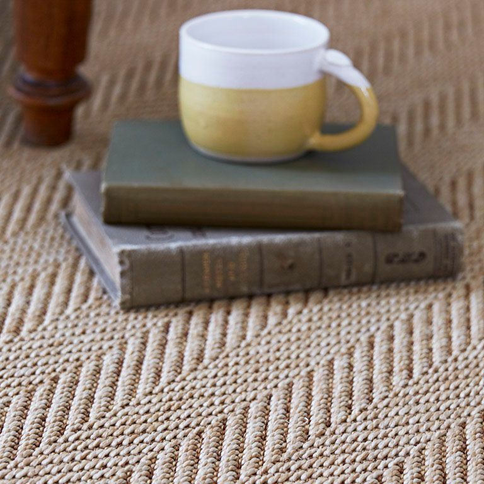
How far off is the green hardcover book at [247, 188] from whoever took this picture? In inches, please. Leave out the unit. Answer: 29.7
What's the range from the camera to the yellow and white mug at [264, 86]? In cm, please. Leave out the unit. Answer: 76.7
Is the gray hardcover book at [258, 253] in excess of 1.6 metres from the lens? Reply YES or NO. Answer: NO.
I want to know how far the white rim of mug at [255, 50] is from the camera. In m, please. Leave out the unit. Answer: 0.759
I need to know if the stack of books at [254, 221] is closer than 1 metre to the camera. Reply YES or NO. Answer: YES.
